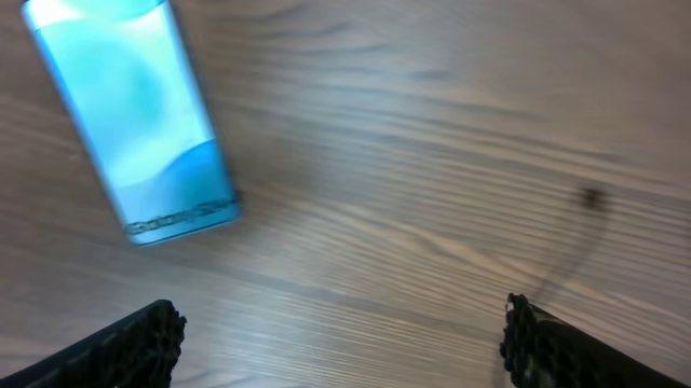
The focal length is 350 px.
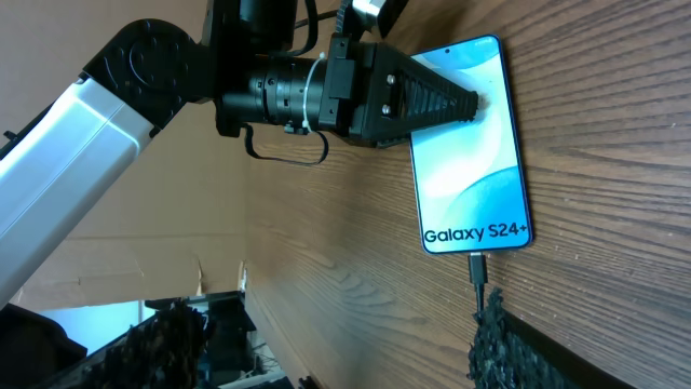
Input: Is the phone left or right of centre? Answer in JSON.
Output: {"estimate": "right"}
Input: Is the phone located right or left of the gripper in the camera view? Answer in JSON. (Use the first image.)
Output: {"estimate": "left"}
